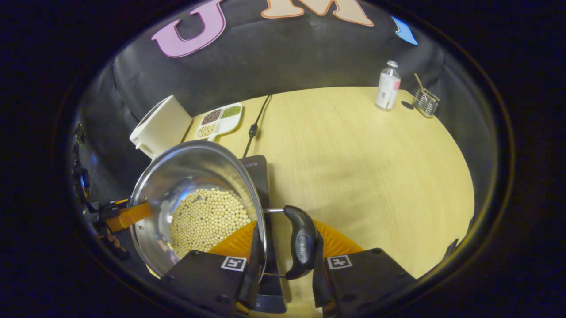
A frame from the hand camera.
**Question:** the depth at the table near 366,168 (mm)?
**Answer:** 149 millimetres

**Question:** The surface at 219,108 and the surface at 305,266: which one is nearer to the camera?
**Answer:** the surface at 305,266

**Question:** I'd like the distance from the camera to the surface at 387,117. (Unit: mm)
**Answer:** 190 millimetres

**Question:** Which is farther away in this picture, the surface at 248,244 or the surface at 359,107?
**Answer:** the surface at 359,107

